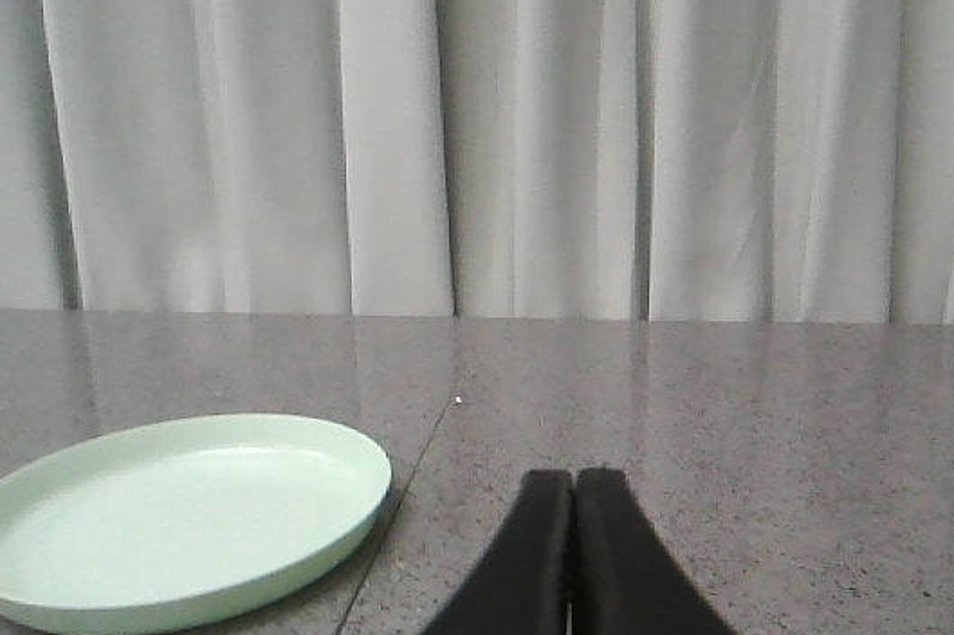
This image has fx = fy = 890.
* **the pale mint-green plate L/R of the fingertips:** left
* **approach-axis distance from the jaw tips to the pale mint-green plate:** 26.3 cm
